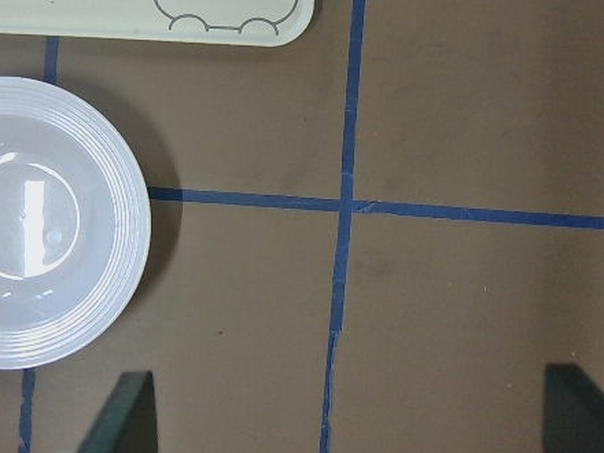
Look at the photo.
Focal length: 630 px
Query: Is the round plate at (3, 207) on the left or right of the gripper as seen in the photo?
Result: left
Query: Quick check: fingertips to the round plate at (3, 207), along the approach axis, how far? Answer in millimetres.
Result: about 352 mm
